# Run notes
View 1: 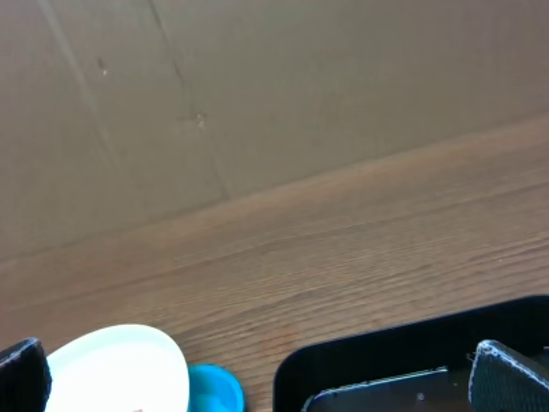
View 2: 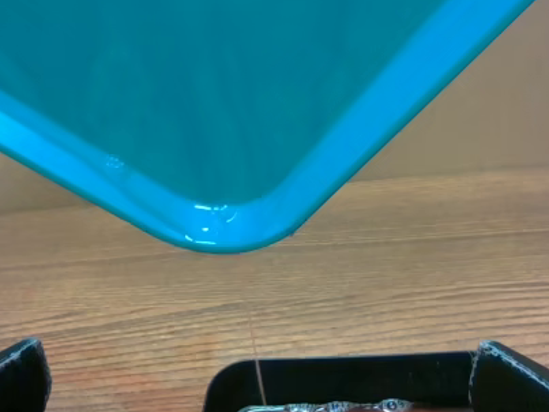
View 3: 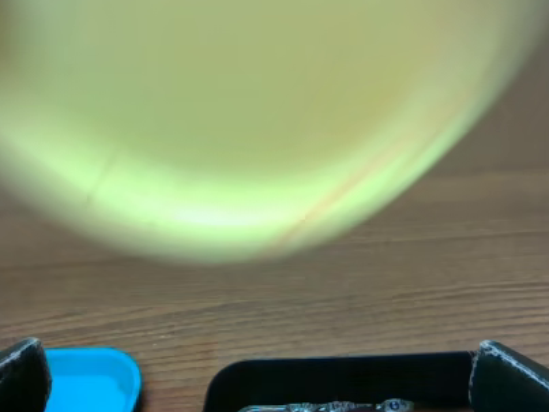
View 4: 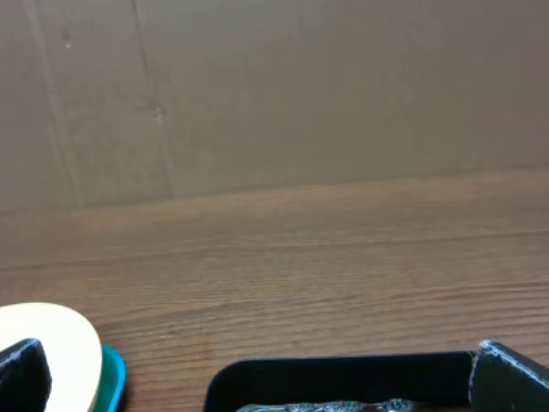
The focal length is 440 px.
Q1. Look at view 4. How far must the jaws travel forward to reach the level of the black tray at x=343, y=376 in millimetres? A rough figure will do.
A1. ~135 millimetres

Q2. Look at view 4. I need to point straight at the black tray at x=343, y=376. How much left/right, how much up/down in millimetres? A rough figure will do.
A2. 53 millimetres right, 143 millimetres down

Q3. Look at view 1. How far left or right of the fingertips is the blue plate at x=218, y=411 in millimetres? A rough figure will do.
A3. 29 millimetres left

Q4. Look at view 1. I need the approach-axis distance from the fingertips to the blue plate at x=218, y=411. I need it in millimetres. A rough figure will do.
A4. ~152 millimetres

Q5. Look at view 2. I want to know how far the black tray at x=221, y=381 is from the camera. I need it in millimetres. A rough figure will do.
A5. ~273 millimetres

